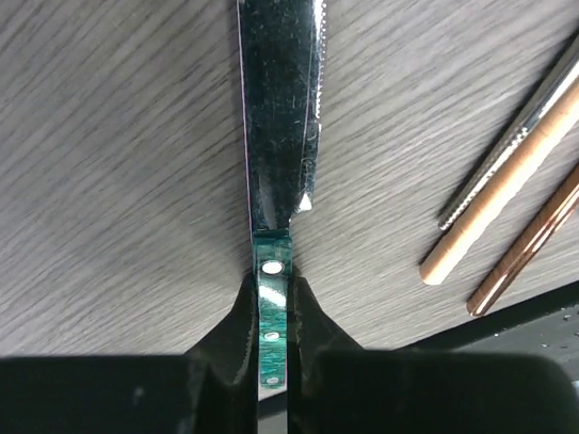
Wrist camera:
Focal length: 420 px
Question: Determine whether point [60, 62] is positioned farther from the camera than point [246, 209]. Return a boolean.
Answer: False

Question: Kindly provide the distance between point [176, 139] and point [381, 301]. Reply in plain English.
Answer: As the crow flies, point [176, 139] to point [381, 301] is 108 millimetres.

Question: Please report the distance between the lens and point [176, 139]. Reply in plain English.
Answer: In this image, the depth of point [176, 139] is roughly 100 millimetres.

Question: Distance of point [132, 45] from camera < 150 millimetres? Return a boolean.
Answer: True

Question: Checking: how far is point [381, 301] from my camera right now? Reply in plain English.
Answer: Measured from the camera, point [381, 301] is 169 millimetres away.

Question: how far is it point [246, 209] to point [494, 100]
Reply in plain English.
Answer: A string stretched from point [246, 209] to point [494, 100] would measure 70 millimetres.

